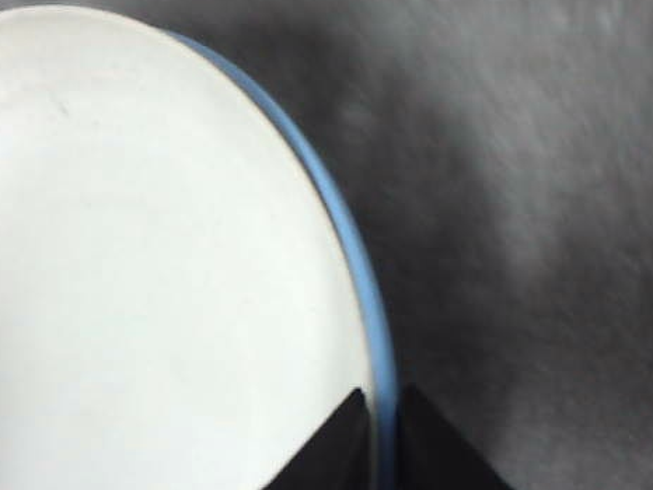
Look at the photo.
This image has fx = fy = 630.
**Question:** Work out which of pixel column 38, row 387 and pixel column 471, row 373 is closer to the camera.
**Answer:** pixel column 471, row 373

**Question:** Pixel column 189, row 172 vs pixel column 599, row 128: is the first one farther from the camera?
**Answer:** yes

**Question:** Pixel column 493, row 62: more than 2.8 inches from the lens or not?
**Answer:** yes

**Question:** Tell me the distance from the camera to pixel column 321, row 65. I need it in inches. Number only.
**Answer:** 7.3

**Question:** Is pixel column 213, row 168 in excess of 3.6 inches from the lens?
**Answer:** yes

